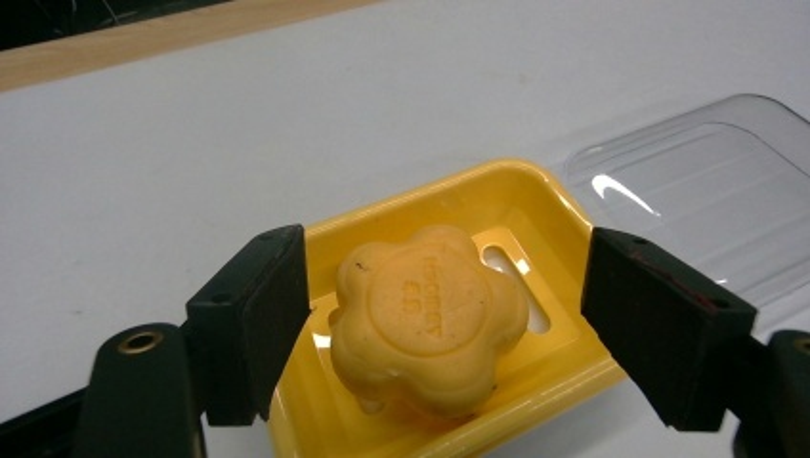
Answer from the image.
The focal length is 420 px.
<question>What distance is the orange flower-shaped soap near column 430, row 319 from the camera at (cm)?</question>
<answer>The camera is 12.4 centimeters from the orange flower-shaped soap near column 430, row 319.</answer>
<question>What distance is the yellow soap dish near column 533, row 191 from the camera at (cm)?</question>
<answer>The camera is 17.1 centimeters from the yellow soap dish near column 533, row 191.</answer>
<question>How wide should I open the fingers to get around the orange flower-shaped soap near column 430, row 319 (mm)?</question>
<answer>That'd be about 59 millimeters.</answer>
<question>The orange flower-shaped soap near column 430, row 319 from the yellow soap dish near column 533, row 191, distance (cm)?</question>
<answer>Roughly 7.8 centimeters in a straight line.</answer>
